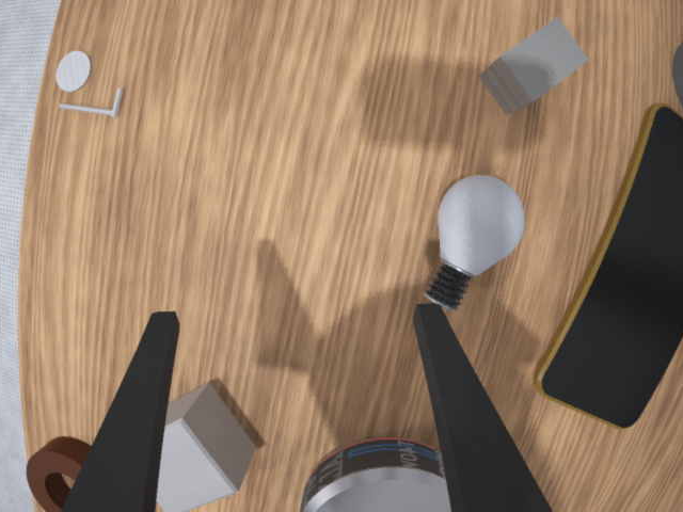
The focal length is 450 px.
Approach-axis distance from fingertips to the hex key located at (x=94, y=109), please. [mm] Leave out the unit.
121
Does the hex key located at (x=94, y=109) lie on the left-hand or right-hand side of the gripper?
left
What distance is the block located at (x=533, y=66) from the camera at, in mm? Leave out the unit.
149
Camera distance of the phone located at (x=642, y=274), in mm? Leave out the unit.
176
how much distance between gripper fingers and the coin located at (x=74, y=72)
[mm] Leave out the unit.
179
Which side would I find the spot at pixel (x=371, y=300) on relative to my fingers, left or right?
right
If the gripper were to line up with the roll of tape located at (x=54, y=460), would it shift left or right?
left
